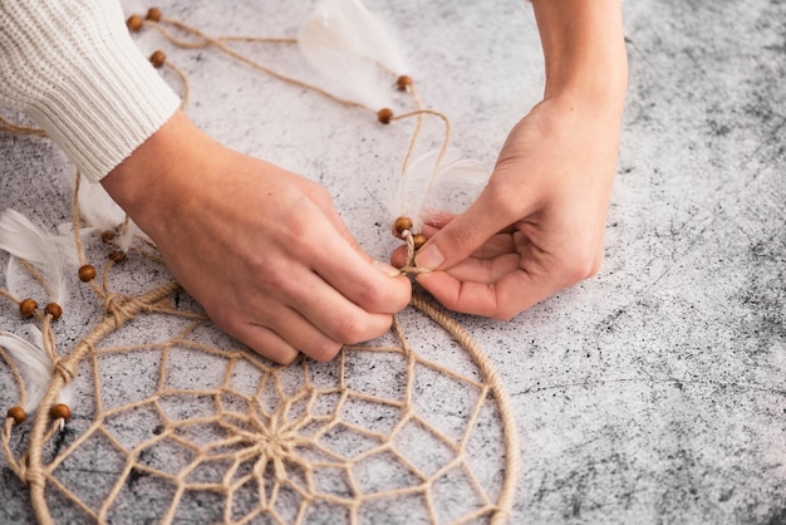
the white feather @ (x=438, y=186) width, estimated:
3.2 cm
